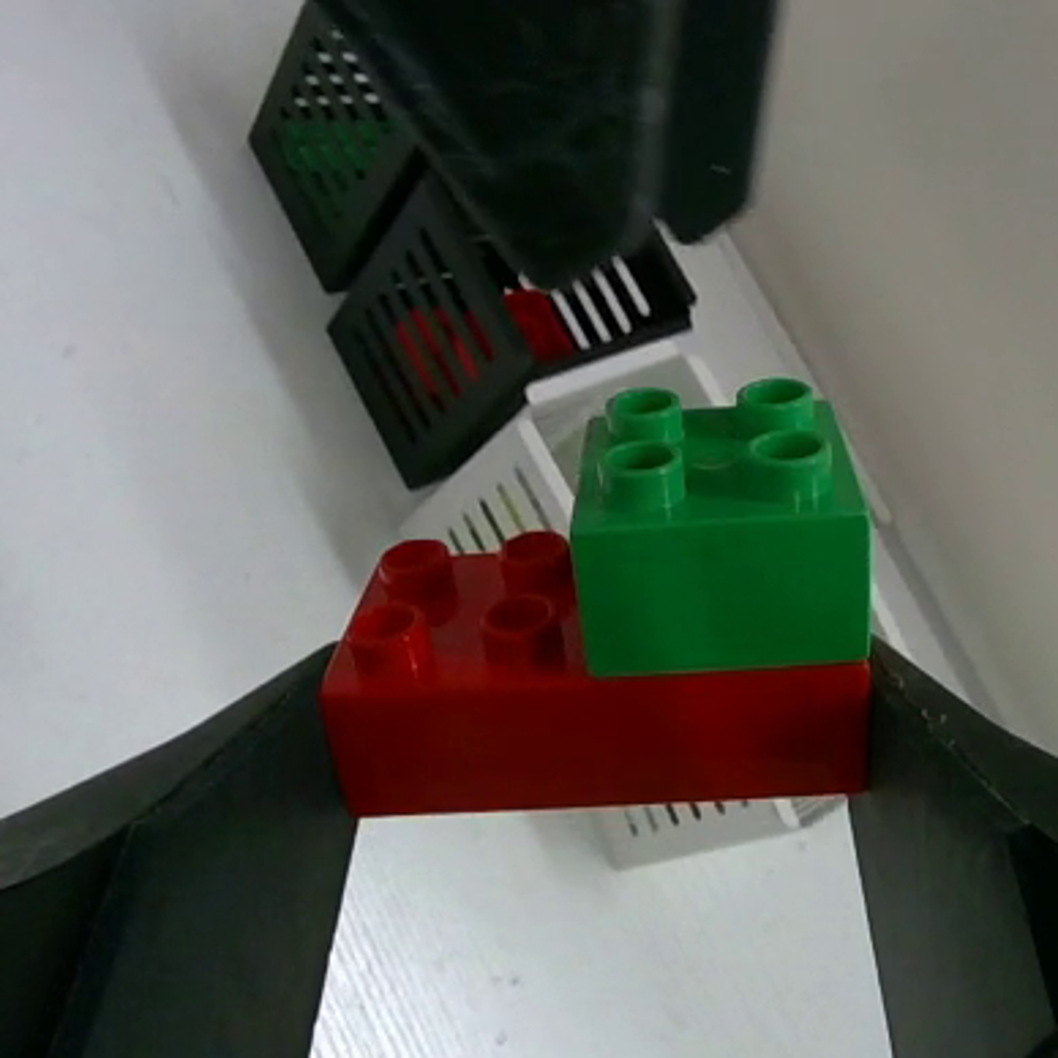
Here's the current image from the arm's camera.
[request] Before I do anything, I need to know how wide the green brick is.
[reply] Just about 1.2 inches.
